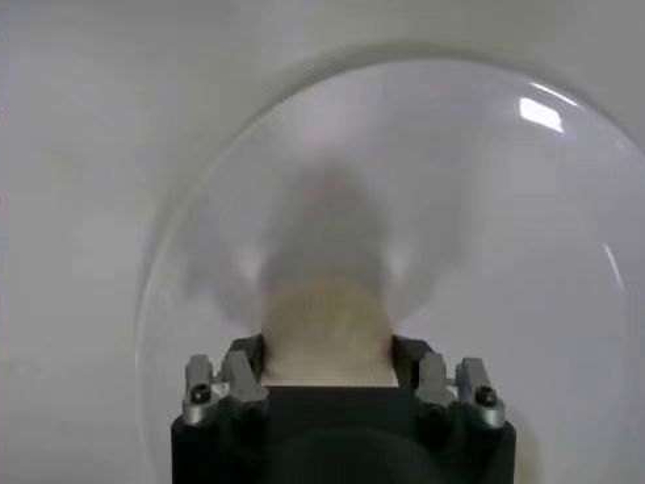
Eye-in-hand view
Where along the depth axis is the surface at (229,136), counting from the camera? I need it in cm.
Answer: 24.7 cm
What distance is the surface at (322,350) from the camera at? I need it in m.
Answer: 0.232 m
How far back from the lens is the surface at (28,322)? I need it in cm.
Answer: 23.2 cm
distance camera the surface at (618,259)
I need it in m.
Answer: 0.258 m
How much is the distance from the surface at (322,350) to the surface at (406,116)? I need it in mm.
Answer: 134 mm
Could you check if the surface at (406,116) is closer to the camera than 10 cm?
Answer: no
